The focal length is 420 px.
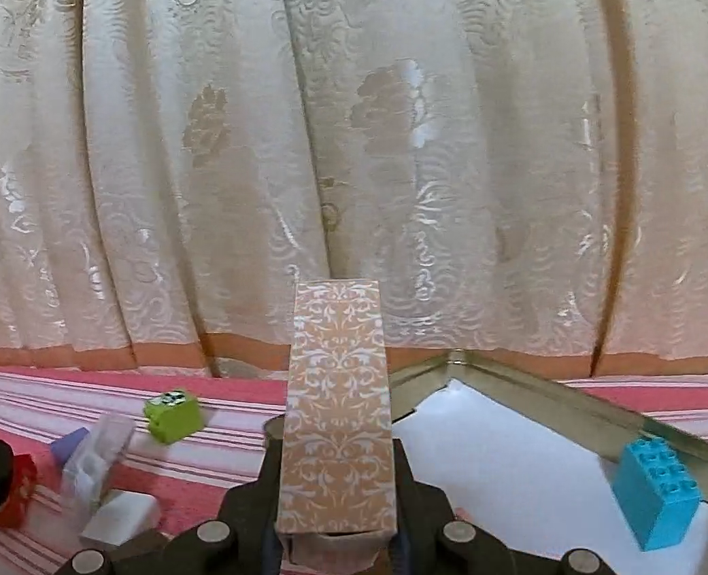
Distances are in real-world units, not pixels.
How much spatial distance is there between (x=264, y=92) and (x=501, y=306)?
0.301 m

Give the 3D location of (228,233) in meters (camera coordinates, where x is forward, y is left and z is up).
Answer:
(0.403, 0.124, 0.056)

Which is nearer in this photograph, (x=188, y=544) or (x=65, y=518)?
(x=188, y=544)

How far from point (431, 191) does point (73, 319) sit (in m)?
0.429

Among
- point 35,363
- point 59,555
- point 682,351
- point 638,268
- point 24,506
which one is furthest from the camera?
point 35,363

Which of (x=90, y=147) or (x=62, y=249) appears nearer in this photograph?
(x=90, y=147)

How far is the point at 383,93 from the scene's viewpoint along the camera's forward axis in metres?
0.346

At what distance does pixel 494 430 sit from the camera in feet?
1.002

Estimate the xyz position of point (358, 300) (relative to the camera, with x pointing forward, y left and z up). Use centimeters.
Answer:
(12.2, -0.1, -0.4)

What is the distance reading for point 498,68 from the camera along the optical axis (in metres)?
0.351

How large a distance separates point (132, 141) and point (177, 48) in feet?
0.417

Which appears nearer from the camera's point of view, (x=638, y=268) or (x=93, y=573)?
(x=93, y=573)

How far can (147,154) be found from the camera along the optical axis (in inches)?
14.69

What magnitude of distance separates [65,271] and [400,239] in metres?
0.377

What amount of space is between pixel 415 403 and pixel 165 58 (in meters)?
0.444

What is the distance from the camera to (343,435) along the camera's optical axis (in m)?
0.091

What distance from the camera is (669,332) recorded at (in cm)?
37.7

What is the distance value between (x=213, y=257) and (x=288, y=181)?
122 millimetres

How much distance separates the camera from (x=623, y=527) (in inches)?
7.35

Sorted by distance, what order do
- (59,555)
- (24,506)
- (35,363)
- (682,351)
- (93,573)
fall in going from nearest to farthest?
(93,573), (59,555), (24,506), (682,351), (35,363)

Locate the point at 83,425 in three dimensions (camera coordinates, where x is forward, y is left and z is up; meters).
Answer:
(0.325, 0.261, -0.126)

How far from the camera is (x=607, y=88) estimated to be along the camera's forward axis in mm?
318

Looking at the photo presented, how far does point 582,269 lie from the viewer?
370mm
